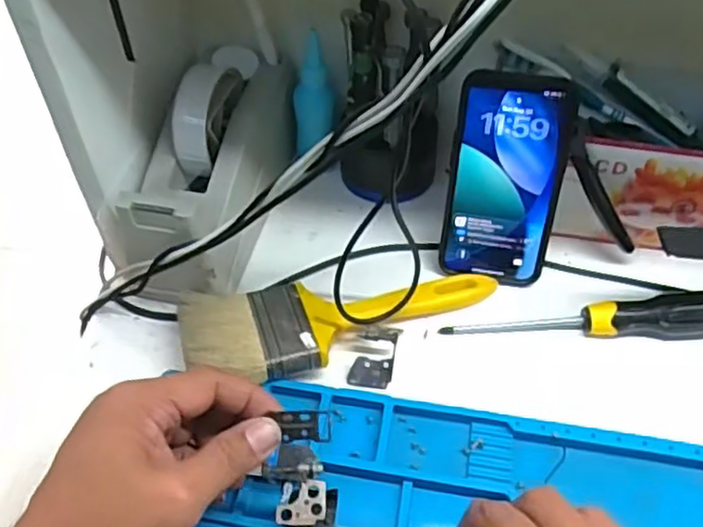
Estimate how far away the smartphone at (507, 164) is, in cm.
47.4
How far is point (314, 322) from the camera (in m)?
0.45
